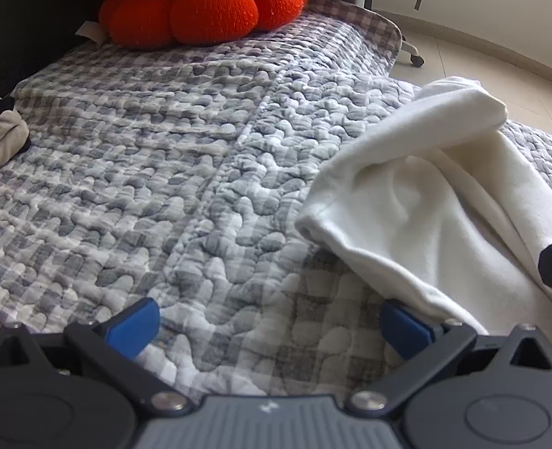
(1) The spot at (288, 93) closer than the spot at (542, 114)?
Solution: yes
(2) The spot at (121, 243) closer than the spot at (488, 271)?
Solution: no
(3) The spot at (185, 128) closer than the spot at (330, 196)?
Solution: no
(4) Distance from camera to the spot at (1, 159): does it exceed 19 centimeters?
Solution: yes
